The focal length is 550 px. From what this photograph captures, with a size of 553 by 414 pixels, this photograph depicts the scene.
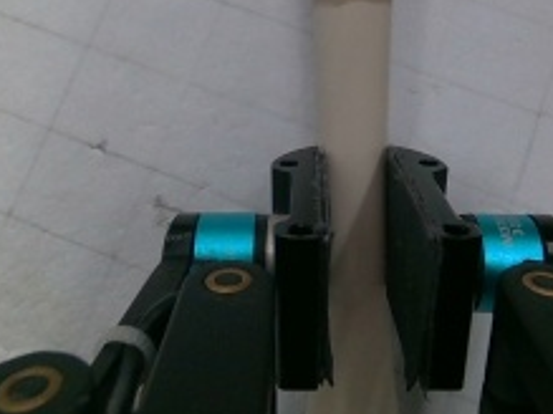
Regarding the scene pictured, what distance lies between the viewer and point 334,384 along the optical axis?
0.296 feet

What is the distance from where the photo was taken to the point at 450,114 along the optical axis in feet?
0.368

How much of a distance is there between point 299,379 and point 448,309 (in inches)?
0.92

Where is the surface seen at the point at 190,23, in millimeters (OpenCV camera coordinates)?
(-19, -40, 118)

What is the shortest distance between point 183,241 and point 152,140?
4.4 centimetres

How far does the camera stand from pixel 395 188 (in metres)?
0.086

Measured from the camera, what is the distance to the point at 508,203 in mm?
110

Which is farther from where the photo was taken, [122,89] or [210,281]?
[122,89]

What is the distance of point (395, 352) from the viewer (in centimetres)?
9.3

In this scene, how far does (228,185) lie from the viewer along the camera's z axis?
0.114 metres

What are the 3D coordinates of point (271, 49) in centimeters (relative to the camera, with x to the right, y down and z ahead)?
(-0.1, -3.4, 11.6)

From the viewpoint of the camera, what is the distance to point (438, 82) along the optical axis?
11.3 centimetres

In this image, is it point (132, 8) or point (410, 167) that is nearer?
point (410, 167)

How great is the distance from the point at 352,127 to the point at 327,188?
0.013 metres

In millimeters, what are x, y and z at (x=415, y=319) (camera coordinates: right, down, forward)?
(19, 15, 76)

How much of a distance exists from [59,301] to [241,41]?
0.065 metres

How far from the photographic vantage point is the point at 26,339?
0.113m

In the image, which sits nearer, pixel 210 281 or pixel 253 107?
pixel 210 281

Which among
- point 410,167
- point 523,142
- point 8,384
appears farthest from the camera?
point 523,142

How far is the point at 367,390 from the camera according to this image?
0.089m

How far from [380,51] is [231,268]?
48mm

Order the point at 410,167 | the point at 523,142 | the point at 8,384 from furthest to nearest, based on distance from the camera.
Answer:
the point at 523,142 > the point at 410,167 > the point at 8,384
